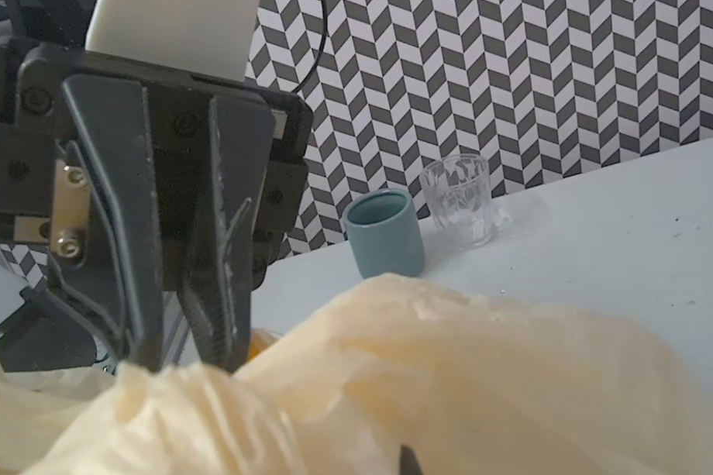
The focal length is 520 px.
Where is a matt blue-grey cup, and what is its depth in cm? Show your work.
Position in the image: (380, 222)
Endpoints: (350, 245), (418, 227)
Apparent span = √((418 − 350)² + (245 − 227)²) = 70 px
Actual span ≈ 7.3 cm
Depth = focal length × actual span / apparent span = 520 × 7.3 / 70 = 54.2 cm
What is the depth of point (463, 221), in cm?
59.4
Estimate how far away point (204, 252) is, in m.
0.145
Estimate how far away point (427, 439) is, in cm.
9.2
